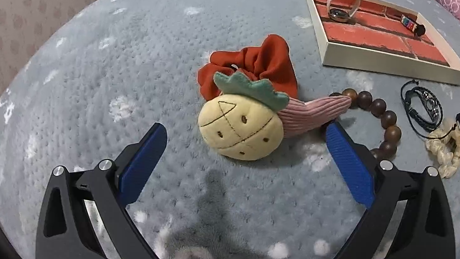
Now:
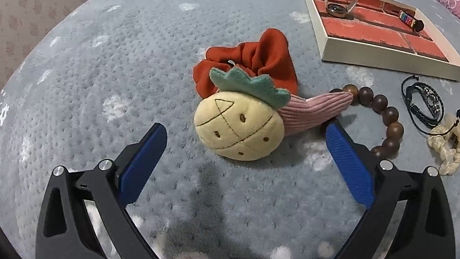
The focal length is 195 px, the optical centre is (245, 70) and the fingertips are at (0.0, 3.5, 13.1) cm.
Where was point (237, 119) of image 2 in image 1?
[239, 120]
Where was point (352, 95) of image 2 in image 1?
[350, 99]
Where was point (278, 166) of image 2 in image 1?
[277, 166]
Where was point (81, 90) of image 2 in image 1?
[88, 91]
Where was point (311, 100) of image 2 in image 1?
[310, 103]
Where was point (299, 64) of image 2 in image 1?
[300, 68]
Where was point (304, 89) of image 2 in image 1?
[304, 93]
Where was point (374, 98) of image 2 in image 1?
[373, 102]
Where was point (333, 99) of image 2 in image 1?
[332, 103]
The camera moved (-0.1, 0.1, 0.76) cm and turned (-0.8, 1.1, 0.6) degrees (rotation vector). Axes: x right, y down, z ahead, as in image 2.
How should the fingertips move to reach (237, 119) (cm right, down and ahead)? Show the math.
Match in image 1: (239, 120)
Lens distortion: small
With the camera's turn undone = (239, 120) rotated by (0.8, -1.1, -0.6) degrees = (236, 117)
Parallax in y = 117 - 119 = -2 px, too small to triangulate
Estimated depth: about 11.2 cm
Right of the camera = (x - centre x) * depth / focal length = (237 - 245) * 11.2 / 195 = -0.5 cm
Down from the camera = (y - centre y) * depth / focal length = (119 - 70) * 11.2 / 195 = 2.8 cm
From the fingertips = (right, down, depth) - fingertips = (-0.5, 2.8, 11.2) - (0.0, 3.5, 13.1) = (-0.5, -0.7, -1.9) cm
Is that point where the fingertips would close? maybe
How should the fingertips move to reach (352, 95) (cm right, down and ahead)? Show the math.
Match in image 1: (350, 99)
Lens distortion: too large to triangulate
Estimated depth: about 15.6 cm
Right of the camera: about 9.7 cm
Down from the camera: about 2.3 cm
From the fingertips = (right, down, depth) - fingertips = (9.7, 2.3, 15.6) - (0.0, 3.5, 13.1) = (9.7, -1.2, 2.5) cm
Is that point where the fingertips would close? no
